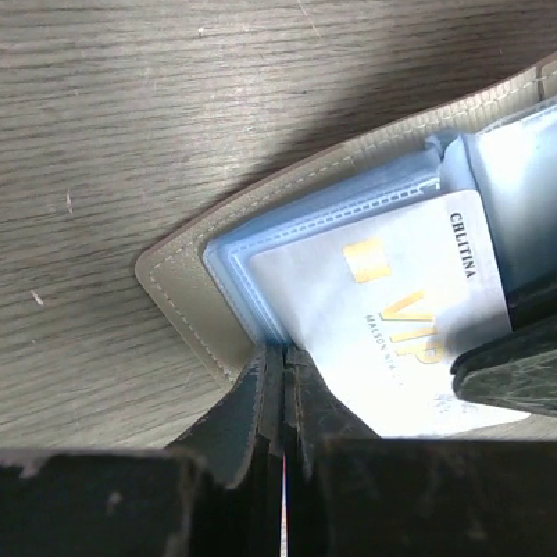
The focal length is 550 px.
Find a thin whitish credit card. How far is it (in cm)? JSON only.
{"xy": [389, 295], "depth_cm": 12.8}
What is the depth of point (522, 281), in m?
0.13
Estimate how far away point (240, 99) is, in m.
0.12
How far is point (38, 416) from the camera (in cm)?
13.1
